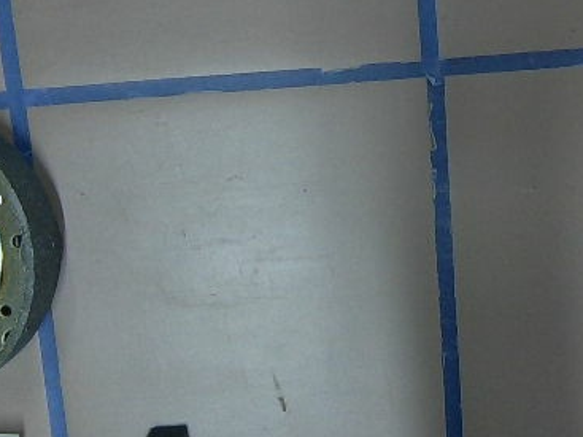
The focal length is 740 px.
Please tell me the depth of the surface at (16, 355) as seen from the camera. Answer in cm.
Looks like 46.7 cm.
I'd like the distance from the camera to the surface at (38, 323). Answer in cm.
45.3 cm, roughly.
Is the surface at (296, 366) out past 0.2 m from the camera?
yes
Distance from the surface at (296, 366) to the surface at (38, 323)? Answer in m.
Straight line: 0.154 m.
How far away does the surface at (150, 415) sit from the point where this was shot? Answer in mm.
That's 467 mm.
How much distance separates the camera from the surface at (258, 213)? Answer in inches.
It's roughly 17.1 in from the lens.
